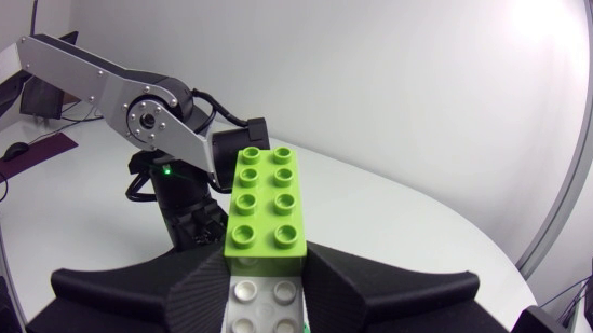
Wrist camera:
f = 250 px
Question: Give the depth of the lime-green brick at [265, 249] relative to the camera. Use cm.
Answer: 9.6 cm.

Question: Before the grasp: does the lime-green brick at [265, 249] fit within a 5 cm grip aperture? Answer yes or no.
Answer: Yes.

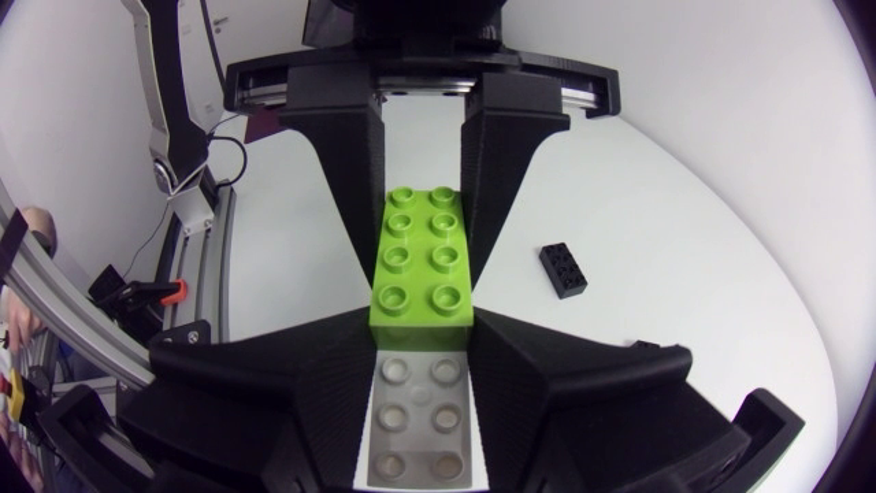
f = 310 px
Question: Give the depth of the lime-green brick at [420, 321] relative to the camera. Use cm.
Answer: 9.3 cm.

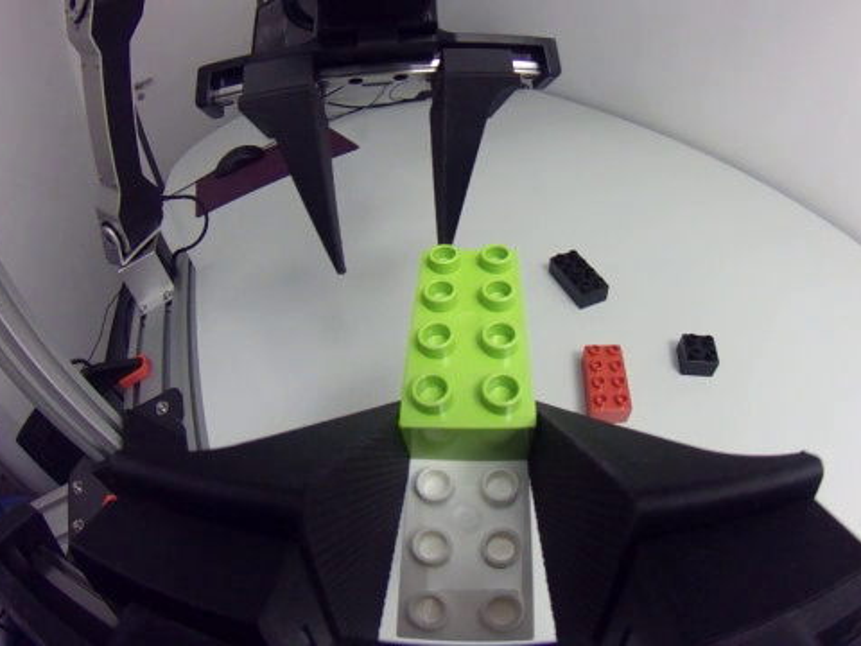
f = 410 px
Question: Give the depth of the lime-green brick at [467, 413] relative to the camera. Use cm.
Answer: 9.4 cm.

